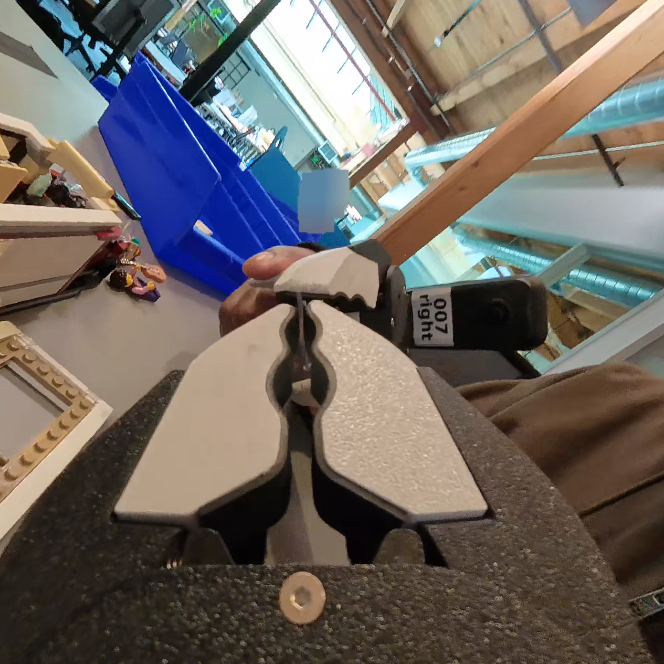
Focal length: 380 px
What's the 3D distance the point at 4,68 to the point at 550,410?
60.7 centimeters
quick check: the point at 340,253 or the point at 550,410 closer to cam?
The point at 340,253
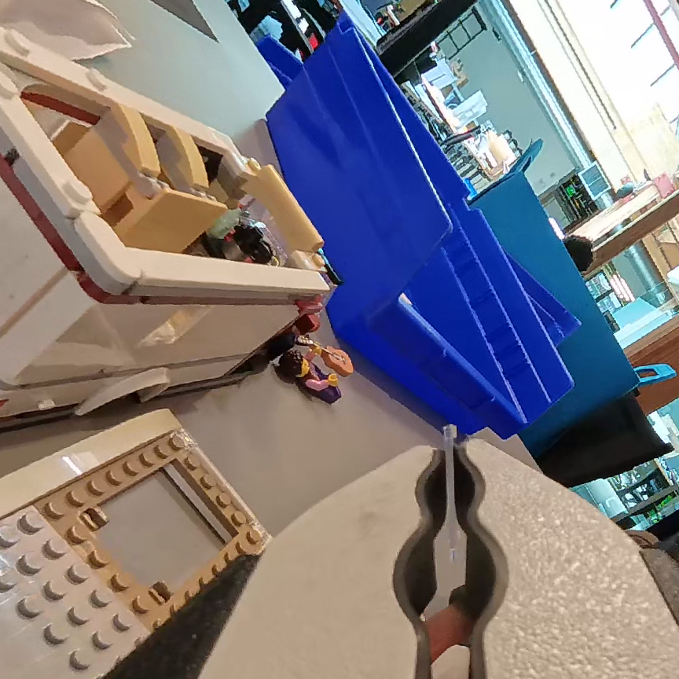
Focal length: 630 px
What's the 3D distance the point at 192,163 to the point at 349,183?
27.2 centimeters
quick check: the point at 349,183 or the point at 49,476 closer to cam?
The point at 49,476
